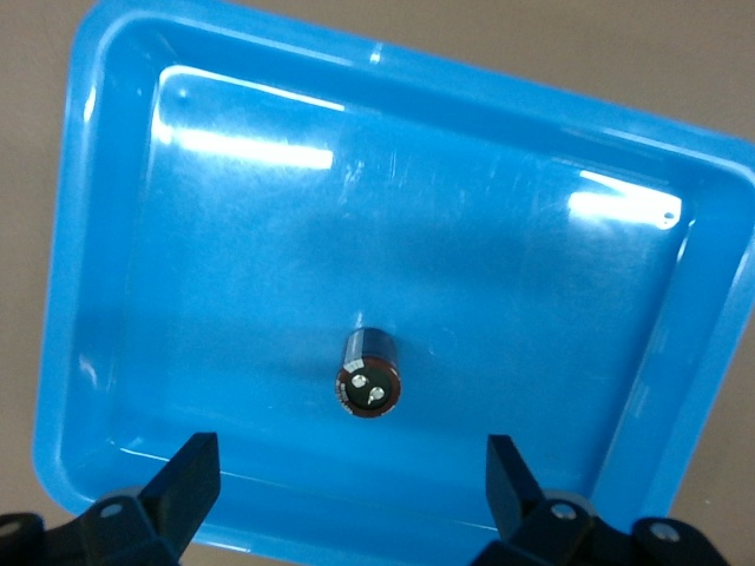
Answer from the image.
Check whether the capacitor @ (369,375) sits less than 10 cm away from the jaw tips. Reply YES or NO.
YES
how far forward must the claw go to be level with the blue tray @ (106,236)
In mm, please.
66 mm
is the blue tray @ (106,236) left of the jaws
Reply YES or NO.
YES
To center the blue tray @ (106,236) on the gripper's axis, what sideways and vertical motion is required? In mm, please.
left 125 mm; up 82 mm
